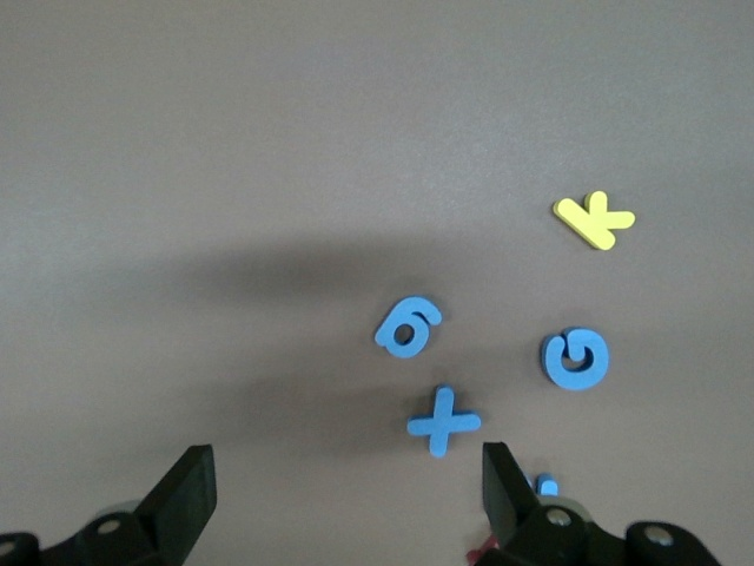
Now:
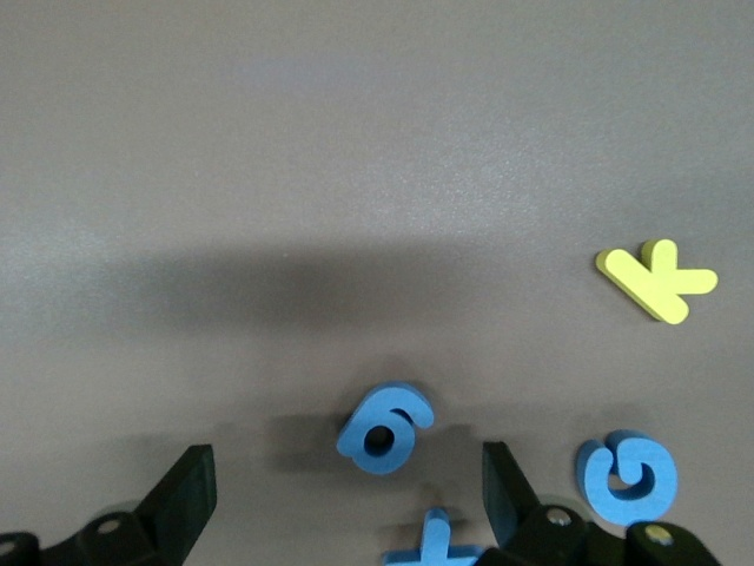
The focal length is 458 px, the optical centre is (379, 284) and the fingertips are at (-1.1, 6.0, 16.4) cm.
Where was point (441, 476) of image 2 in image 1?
[447, 361]
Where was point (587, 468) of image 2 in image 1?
[547, 350]
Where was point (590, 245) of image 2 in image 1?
[549, 197]
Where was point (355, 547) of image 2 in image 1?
[388, 414]
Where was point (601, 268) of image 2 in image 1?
[556, 212]
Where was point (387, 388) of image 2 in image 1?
[409, 298]
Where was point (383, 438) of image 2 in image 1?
[407, 332]
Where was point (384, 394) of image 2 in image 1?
[407, 302]
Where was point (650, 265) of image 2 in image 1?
[589, 210]
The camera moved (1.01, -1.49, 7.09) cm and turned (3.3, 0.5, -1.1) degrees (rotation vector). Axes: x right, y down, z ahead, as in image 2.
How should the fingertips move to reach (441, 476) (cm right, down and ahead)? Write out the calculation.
Same point in image 1: (447, 361)
Lens distortion: small
Without the rotation = (447, 361) rotated by (-3.3, -0.5, 1.1) degrees = (442, 390)
Parallax in y = 390 − 476 = -86 px
Pixels from centre = 390 − 284 = 106 px
Depth = (focal length × move down − pixels from centre × move ahead) ÷ parallax = (458 × (-1.49) − 106 × 7.09) ÷ (-86) = (-682.42 − 751.54) ÷ (-86) = -1433.96 ÷ (-86) = 16.7 cm
Right of the camera = (x − centre x) × depth ÷ focal length = (441 − 379) × 16.7 ÷ 458 = 2.3 cm
Down from the camera = (y − centre y) × depth ÷ focal length = (476 − 284) × 16.7 ÷ 458 = 7.0 cm
From the fingertips = (right, down, depth) − fingertips = (2.3, 7.0, 16.7) − (-1.1, 6.0, 16.4) = (3.4, 1.0, 0.3) cm
Is that point where the fingertips would close? maybe
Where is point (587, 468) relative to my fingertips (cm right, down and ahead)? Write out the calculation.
Same point in image 1: (547, 350)
Lens distortion: small
Without the rotation = (547, 350) rotated by (-3.3, -0.5, 1.1) degrees = (543, 380)
Parallax in y = 380 − 468 = -88 px
Pixels from centre = 380 − 284 = 96 px
Depth = (focal length × move down − pixels from centre × move ahead) ÷ parallax = (458 × (-1.49) − 96 × 7.09) ÷ (-88) = (-682.42 − 680.64) ÷ (-88) = -1363.06 ÷ (-88) = 15.5 cm
Right of the camera = (x − centre x) × depth ÷ focal length = (587 − 379) × 15.5 ÷ 458 = 7.0 cm
Down from the camera = (y − centre y) × depth ÷ focal length = (468 − 284) × 15.5 ÷ 458 = 6.2 cm
From the fingertips = (right, down, depth) − fingertips = (7.0, 6.2, 15.5) − (-1.1, 6.0, 16.4) = (8.1, 0.2, -0.9) cm
Is that point where the fingertips would close? no
